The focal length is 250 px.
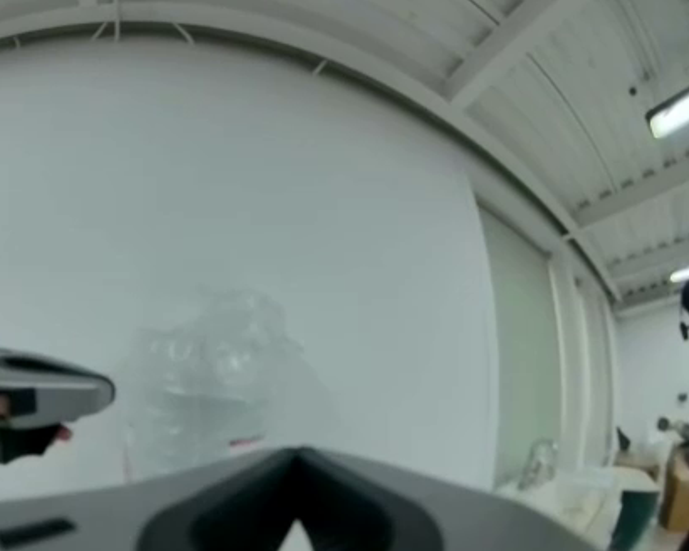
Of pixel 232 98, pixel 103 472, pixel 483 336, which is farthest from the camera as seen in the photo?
pixel 483 336

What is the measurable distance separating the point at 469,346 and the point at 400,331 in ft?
1.19

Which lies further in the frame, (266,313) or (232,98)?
(232,98)

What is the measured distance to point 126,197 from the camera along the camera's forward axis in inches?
20.74

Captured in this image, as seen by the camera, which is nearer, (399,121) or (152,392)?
(152,392)

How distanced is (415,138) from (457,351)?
1.08m

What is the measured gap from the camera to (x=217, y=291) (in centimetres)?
56.2

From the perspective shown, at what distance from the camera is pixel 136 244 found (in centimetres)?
50.2

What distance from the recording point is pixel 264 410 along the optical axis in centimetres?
32.6

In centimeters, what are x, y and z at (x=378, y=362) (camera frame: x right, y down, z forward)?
(10.6, 24.9, 71.2)

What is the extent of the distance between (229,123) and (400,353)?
95.7 cm

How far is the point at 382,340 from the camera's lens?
0.74m

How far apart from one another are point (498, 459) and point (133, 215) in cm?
181.0

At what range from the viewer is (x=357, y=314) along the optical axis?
2.398 ft

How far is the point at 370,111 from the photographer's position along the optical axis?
1.20 m

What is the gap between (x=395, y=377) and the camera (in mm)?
723

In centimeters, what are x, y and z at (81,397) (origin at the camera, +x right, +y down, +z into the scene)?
(-17.0, 7.3, 9.6)

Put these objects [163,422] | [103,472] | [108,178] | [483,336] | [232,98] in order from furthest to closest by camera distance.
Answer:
[483,336], [232,98], [108,178], [103,472], [163,422]

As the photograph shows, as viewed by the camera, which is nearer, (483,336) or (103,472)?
(103,472)

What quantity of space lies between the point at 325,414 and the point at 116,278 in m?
0.63

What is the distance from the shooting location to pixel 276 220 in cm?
71.3

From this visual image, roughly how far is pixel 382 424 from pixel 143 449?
0.61 metres

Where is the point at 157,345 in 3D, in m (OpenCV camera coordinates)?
(-0.270, 0.093, 0.290)
